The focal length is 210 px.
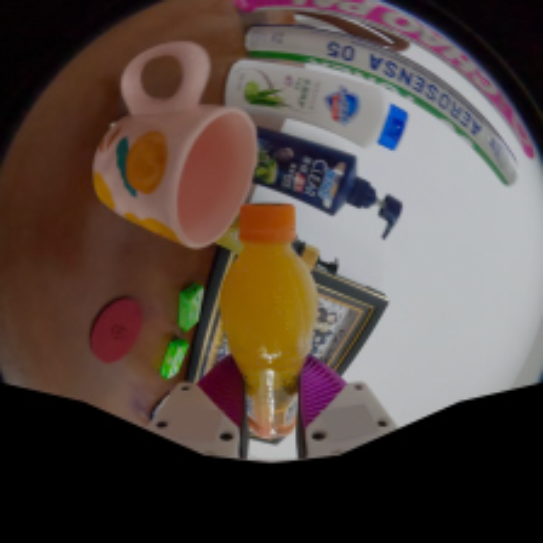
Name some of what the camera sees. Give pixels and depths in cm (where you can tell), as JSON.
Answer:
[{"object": "mug", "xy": [175, 146], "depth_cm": 7.3}, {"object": "bottle", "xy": [275, 296]}]

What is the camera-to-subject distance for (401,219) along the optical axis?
404 millimetres

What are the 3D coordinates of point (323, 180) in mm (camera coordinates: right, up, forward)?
(54, 96, 209)

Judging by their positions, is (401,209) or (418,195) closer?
(401,209)

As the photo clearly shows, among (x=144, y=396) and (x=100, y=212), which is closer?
(x=100, y=212)

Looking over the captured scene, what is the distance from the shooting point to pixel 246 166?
5.52 inches

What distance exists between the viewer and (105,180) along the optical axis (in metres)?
0.093

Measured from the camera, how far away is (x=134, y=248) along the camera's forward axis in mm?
184

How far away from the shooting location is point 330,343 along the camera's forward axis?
441 mm

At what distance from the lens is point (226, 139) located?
121 millimetres

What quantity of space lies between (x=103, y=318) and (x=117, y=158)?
6.42 inches

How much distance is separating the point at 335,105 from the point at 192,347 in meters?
0.529

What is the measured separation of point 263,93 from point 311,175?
11.4cm

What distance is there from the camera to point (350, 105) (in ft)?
0.493

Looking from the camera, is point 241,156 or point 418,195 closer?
point 241,156

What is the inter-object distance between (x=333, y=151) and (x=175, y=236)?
18.6 cm

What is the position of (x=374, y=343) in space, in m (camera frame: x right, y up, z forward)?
(0.263, -0.188, 0.481)

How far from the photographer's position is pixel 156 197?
85mm
